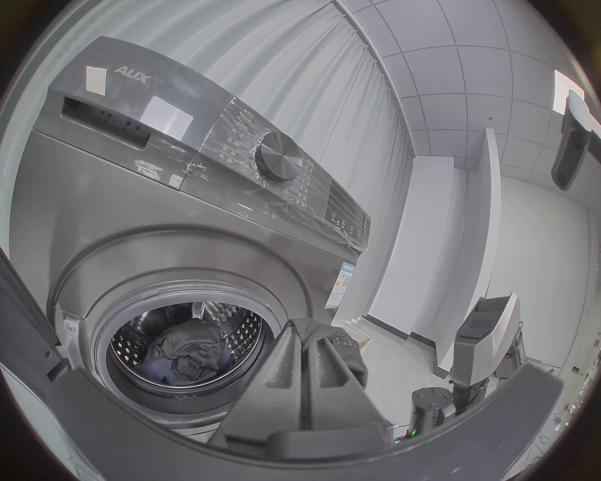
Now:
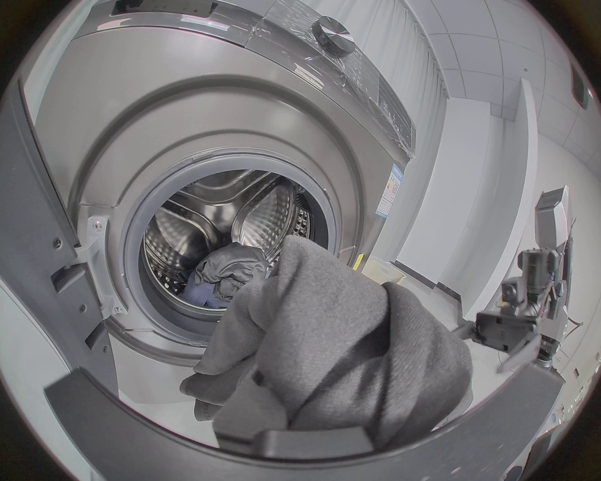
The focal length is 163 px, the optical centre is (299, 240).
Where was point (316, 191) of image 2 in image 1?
[258, 308]
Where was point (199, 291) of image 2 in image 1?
[158, 365]
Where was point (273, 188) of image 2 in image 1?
hidden
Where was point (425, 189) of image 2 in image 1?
[392, 245]
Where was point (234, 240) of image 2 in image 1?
[194, 316]
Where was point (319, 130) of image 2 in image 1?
[260, 257]
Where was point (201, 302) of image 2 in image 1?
[159, 376]
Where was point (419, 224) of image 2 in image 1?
[389, 279]
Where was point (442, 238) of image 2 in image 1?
[411, 291]
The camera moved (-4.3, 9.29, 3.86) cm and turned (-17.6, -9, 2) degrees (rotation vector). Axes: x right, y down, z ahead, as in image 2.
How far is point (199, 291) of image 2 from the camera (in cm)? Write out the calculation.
Match in image 1: (158, 365)
Lens distortion: too large to triangulate
Depth by eye: about 33.6 cm
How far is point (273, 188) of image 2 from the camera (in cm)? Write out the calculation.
Match in image 1: hidden, so can't triangulate
Depth by eye: about 49.8 cm
